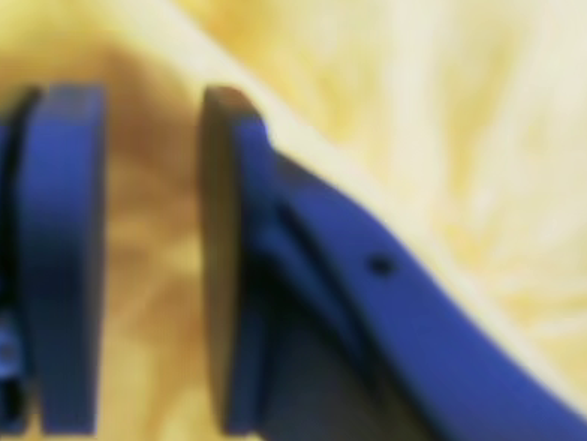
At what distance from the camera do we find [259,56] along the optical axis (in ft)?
0.471

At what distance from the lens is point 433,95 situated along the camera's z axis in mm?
151

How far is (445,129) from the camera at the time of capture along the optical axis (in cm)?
15.3

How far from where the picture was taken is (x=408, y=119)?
0.151m

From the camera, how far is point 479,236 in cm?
15.6

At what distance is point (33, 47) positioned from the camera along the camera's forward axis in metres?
0.118
